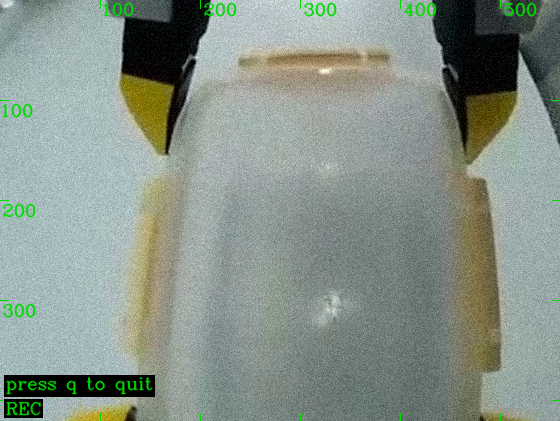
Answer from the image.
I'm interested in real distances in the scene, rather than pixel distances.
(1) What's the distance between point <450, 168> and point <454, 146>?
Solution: roughly 1.0 centimeters
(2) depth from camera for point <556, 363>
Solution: roughly 12.7 centimeters
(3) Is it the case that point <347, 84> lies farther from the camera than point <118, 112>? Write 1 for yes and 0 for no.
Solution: 0
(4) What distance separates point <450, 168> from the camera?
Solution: roughly 11.5 centimeters
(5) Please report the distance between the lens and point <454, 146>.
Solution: roughly 11.7 centimeters
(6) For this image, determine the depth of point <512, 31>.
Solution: roughly 7.4 centimeters
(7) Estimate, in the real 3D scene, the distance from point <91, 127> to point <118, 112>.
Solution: roughly 2.8 centimeters
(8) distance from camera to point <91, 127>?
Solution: roughly 24.6 centimeters
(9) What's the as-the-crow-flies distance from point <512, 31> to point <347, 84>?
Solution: roughly 7.0 centimeters
